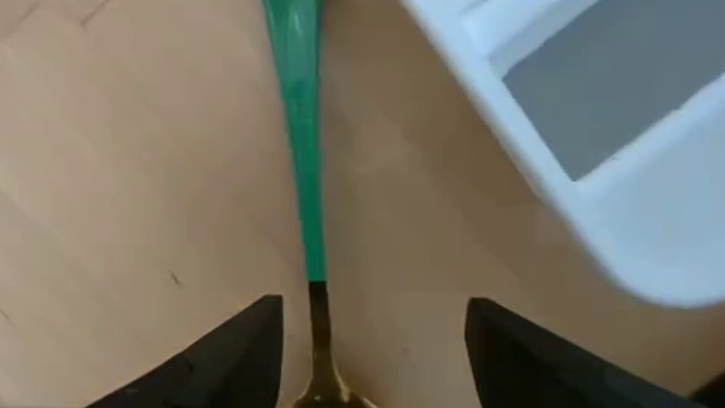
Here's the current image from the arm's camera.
distance camera the green-handled spoon seen at column 296, row 122
No need to be exact.
Approximately 5 inches.
What's the distance to the spot at column 319, row 219 from the camera position? No need to be exact.
Around 5 inches.
So how far away from us is the spot at column 572, row 149 in this picture? No need to be exact.
Estimated at 5 inches.
i need the depth for the spot at column 642, row 66
No need to be exact.
It's roughly 5 inches from the lens.
Find the distance between the spot at column 551, row 280 and the camera. No need to be exact.
Somewhere near 5 inches.
